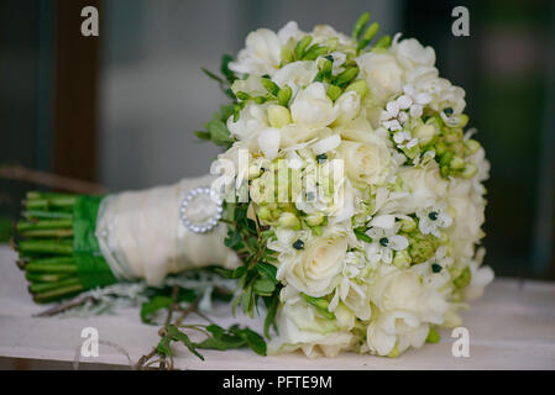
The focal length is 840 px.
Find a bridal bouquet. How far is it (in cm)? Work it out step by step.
Location: (302, 199)
Endpoints: (20, 254), (487, 166)
Apparent size = √((487 − 20)² + (254 − 166)²) = 475 px
Physical size ≈ 29.3 cm
Depth = focal length × physical size ÷ apparent size = 840 × 29.3 ÷ 475 = 51.8 cm
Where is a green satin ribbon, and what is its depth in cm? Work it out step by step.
Location: (89, 245)
Endpoints: (82, 195), (95, 286)
Apparent size = √((95 − 82)² + (286 − 195)²) = 92 px
Physical size ≈ 6.8 cm
Depth = focal length × physical size ÷ apparent size = 840 × 6.8 ÷ 92 = 62.1 cm
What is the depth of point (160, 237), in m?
0.603
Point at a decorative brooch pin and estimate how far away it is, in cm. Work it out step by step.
Location: (194, 200)
Endpoints: (199, 233), (204, 187)
Apparent size = √((204 − 199)² + (233 − 187)²) = 46 px
Physical size ≈ 3.4 cm
Depth = focal length × physical size ÷ apparent size = 840 × 3.4 ÷ 46 = 62.1 cm
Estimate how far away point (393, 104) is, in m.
0.512
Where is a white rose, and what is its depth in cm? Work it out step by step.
Location: (402, 310)
Endpoints: (388, 353), (412, 268)
Apparent size = √((412 − 388)² + (353 − 268)²) = 88 px
Physical size ≈ 5.4 cm
Depth = focal length × physical size ÷ apparent size = 840 × 5.4 ÷ 88 = 51.5 cm
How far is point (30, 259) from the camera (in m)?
0.615
